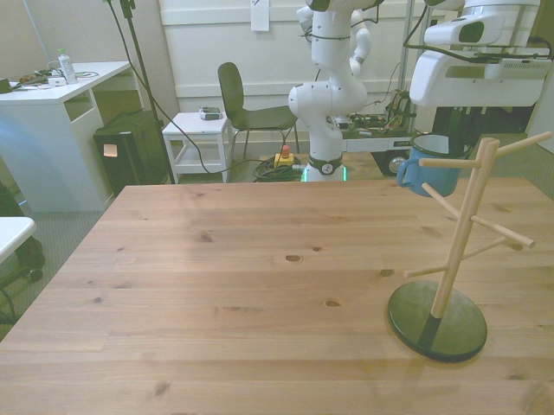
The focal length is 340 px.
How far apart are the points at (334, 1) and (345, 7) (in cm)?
4.5
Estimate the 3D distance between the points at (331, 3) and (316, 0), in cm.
4.0
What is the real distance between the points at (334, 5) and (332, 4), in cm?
0.7
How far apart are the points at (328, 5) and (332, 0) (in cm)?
1.7
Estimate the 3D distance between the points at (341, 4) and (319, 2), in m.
0.06
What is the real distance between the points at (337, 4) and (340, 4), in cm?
0.9
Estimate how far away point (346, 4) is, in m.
0.82
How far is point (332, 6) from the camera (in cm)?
82.3
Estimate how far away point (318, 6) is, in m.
0.81
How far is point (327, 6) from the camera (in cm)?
82.0
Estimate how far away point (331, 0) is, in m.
0.80
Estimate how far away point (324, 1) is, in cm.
79.8
